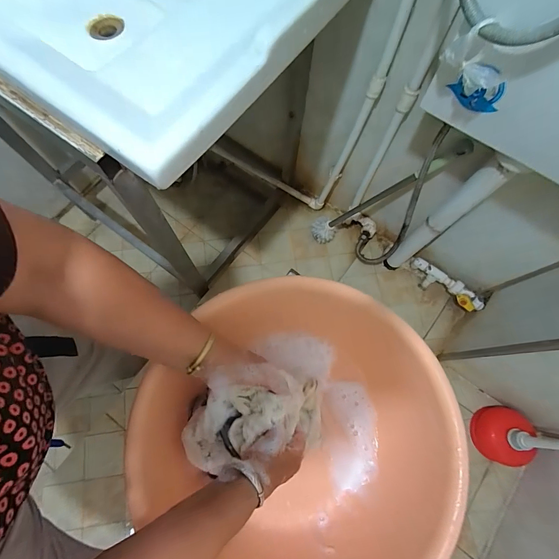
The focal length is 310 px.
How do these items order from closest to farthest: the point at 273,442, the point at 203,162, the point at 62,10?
the point at 273,442, the point at 62,10, the point at 203,162

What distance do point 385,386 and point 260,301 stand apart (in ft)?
0.74

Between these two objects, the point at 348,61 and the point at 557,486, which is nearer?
the point at 348,61

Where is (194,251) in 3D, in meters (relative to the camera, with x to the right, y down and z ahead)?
(-0.332, -0.108, 1.200)

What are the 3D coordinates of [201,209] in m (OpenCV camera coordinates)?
(-0.329, -0.294, 1.287)

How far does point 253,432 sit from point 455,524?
0.23m

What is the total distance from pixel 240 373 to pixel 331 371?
20.0 cm

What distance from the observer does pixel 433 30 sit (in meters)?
0.48

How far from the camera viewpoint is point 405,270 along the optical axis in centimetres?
97.3

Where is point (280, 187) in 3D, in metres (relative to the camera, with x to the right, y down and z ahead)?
(0.003, -0.304, 1.025)

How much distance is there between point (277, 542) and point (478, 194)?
25.63 inches

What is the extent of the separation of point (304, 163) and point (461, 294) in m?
0.59

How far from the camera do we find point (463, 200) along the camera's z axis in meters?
0.61

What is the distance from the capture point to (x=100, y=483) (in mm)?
787

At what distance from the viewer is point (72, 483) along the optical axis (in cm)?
79.3

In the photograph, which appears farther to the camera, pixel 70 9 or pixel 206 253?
pixel 206 253

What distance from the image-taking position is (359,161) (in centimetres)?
82.0

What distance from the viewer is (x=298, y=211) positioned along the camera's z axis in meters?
1.01

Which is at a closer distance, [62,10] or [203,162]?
[62,10]

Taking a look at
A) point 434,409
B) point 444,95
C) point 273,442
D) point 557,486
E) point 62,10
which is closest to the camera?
point 273,442

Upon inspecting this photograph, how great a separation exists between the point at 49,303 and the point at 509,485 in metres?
1.09

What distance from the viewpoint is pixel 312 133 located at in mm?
823

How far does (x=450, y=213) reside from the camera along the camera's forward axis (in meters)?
0.66
